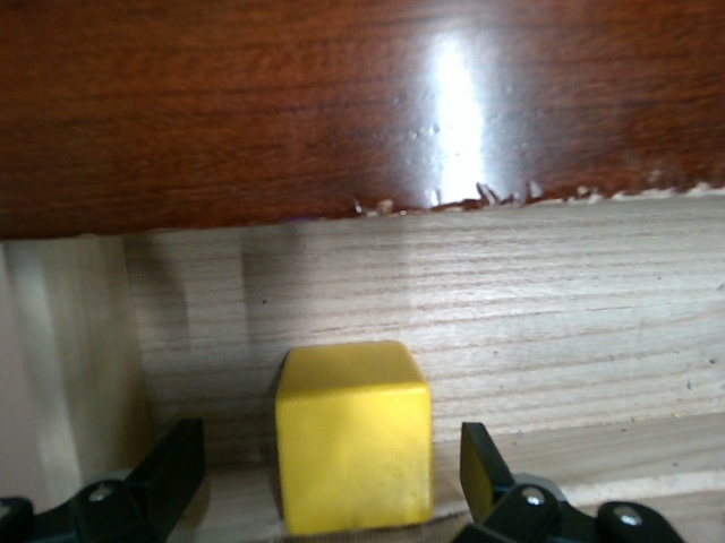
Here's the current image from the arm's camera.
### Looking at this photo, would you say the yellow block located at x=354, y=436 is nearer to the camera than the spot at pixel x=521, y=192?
No.

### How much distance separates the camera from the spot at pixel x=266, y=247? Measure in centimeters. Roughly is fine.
18 centimeters from the camera.

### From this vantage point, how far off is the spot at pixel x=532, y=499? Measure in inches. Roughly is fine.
Roughly 4 inches.

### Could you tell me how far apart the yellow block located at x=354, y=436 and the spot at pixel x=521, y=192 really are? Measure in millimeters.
Estimated: 91 millimeters.

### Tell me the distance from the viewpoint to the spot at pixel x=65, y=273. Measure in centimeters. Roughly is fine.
Its depth is about 13 centimeters.

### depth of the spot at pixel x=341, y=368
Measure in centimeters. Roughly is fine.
The depth is 16 centimeters.

